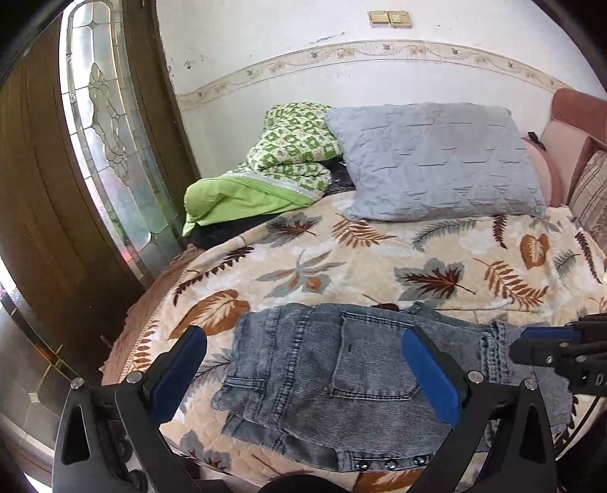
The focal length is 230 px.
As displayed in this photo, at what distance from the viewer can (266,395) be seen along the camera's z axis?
0.740 feet

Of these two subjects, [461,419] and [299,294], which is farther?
[299,294]

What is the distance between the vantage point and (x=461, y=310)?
309mm

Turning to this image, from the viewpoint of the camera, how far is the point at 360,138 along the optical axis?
564 mm

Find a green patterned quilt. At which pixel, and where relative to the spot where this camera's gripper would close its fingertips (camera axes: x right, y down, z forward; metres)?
[273, 171], offset (-0.083, -0.289, 0.494)

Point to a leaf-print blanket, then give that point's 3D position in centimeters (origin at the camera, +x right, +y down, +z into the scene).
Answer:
(379, 266), at (14.8, 1.0, 43.6)

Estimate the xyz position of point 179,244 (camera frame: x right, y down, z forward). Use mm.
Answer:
(-574, -75, 980)

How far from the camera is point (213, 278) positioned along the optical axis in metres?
0.487

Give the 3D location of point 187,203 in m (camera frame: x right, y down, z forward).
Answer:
(-0.315, -0.158, 0.571)

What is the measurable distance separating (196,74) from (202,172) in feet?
1.809

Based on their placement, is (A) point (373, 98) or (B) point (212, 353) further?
(A) point (373, 98)

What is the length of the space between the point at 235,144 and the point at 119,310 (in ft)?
3.008

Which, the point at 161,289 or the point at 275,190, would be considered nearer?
the point at 161,289

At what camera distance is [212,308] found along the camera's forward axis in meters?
0.413

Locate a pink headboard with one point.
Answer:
[576,114]

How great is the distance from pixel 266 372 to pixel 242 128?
42.25 inches

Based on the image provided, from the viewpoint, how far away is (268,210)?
614 millimetres

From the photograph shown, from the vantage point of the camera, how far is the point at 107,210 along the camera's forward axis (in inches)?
24.52

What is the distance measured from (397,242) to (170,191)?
3.170 ft

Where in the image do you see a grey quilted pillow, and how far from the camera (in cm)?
[436,159], 49.7 cm

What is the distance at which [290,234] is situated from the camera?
1.936 feet
